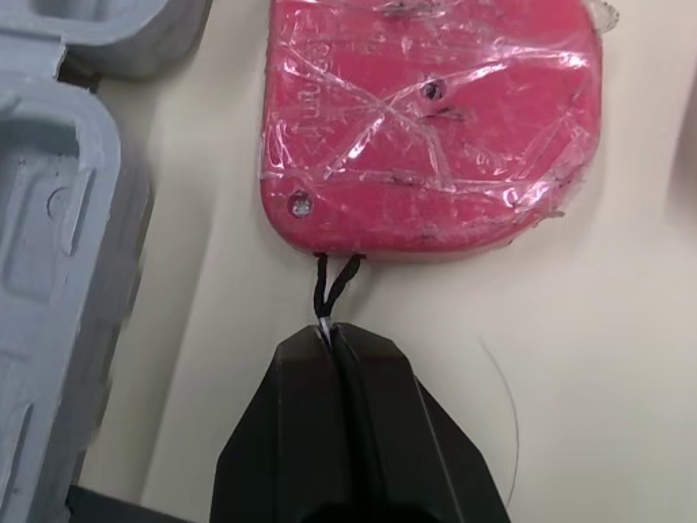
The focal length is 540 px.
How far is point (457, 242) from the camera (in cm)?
9.1
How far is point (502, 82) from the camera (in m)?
0.09
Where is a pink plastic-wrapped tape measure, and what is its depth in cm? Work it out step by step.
Pixel: (430, 112)
Edge pixels: (262, 112), (601, 112)
Span in pixels = 601 - 262 = 339 px
Physical span ≈ 5.8 cm
Distance from the camera = focal length × physical span / span in pixels = 540 × 5.8 / 339 = 9.2 cm
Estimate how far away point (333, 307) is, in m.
0.10
